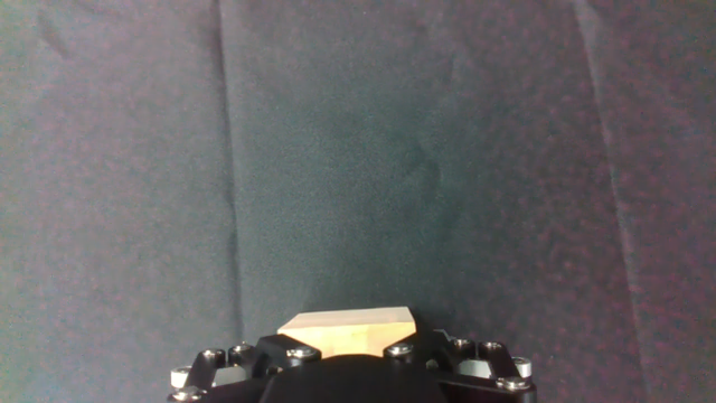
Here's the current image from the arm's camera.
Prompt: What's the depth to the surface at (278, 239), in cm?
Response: Its depth is about 28.3 cm.

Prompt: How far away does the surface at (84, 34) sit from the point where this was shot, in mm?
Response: Somewhere near 303 mm.

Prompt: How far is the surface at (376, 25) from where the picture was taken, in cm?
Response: I'd estimate 29.6 cm.

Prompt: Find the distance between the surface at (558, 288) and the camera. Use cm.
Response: I'd estimate 27.4 cm.

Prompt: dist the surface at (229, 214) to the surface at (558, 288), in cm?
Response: Approximately 18.6 cm.

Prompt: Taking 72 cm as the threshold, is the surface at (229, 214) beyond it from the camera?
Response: no

